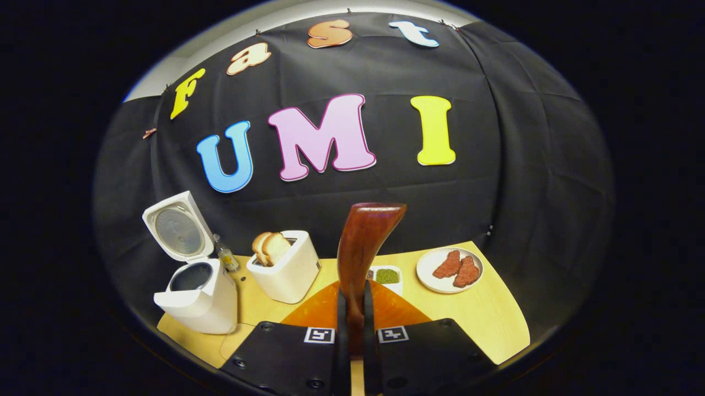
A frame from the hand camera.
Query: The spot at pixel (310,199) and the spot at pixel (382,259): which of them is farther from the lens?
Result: spot at pixel (310,199)
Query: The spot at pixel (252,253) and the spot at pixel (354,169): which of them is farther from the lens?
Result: spot at pixel (252,253)
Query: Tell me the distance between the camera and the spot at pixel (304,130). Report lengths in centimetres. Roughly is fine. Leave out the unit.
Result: 57
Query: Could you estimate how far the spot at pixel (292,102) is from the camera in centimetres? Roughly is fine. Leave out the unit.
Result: 54
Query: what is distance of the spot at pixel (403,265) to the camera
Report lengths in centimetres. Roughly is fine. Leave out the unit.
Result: 51
